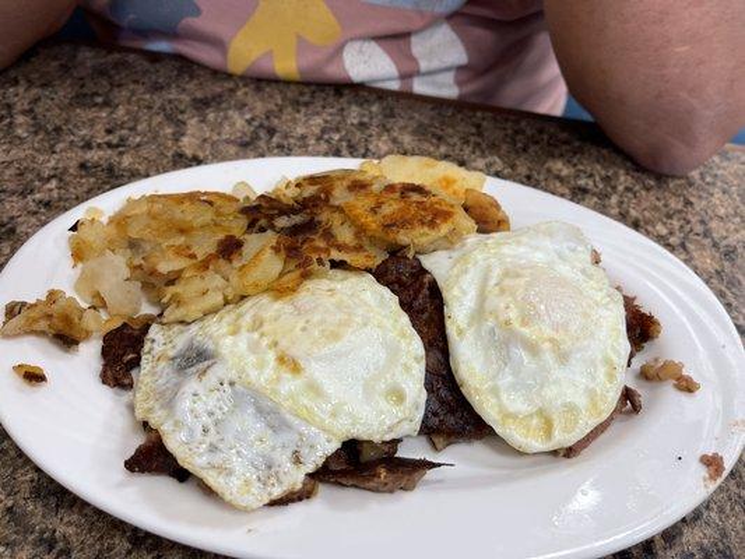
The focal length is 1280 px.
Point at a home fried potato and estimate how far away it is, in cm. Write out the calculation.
Pixel: (427, 173)
Endpoints: (364, 162), (482, 185)
Size in pixels = sqrt((482 - 364)^2 + (185 - 162)^2) = 120 px
Actual size: about 5.8 cm
Depth = focal length * actual size / size in pixels = 1280 * 5.8 / 120 = 61.9 cm
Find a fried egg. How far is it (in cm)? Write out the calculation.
Pixel: (283, 385)
Endpoints: (140, 418), (420, 340)
Size in pixels = sqrt((420 - 140)^2 + (418 - 340)^2) = 291 px
Actual size: about 11.1 cm
Depth = focal length * actual size / size in pixels = 1280 * 11.1 / 291 = 48.8 cm
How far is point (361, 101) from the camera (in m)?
0.768
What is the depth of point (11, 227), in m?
0.620
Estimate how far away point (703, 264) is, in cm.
66.4
